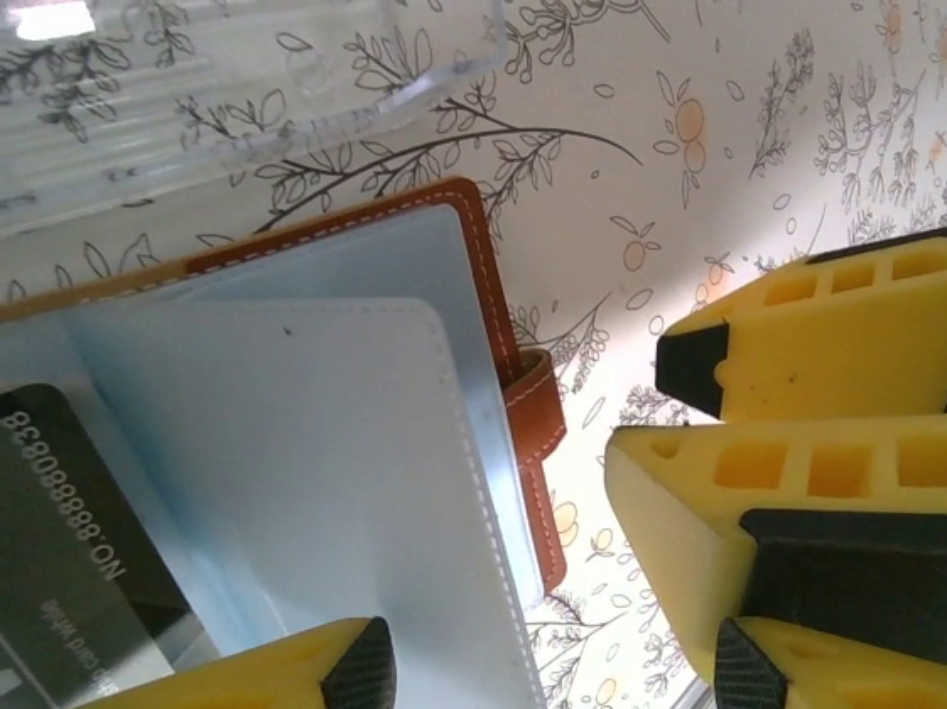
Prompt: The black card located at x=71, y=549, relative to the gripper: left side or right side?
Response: In the photo, the black card located at x=71, y=549 is found to the left of the gripper.

